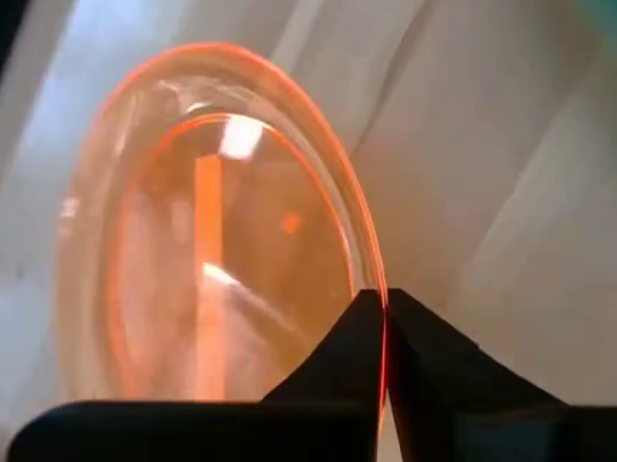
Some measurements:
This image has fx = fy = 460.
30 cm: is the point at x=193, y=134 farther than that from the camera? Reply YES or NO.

NO

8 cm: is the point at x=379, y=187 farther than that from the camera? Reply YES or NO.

YES

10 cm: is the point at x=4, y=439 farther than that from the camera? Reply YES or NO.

YES

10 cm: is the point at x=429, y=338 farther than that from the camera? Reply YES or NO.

NO

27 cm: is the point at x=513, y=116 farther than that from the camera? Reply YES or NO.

NO

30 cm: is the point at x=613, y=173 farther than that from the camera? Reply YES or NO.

NO

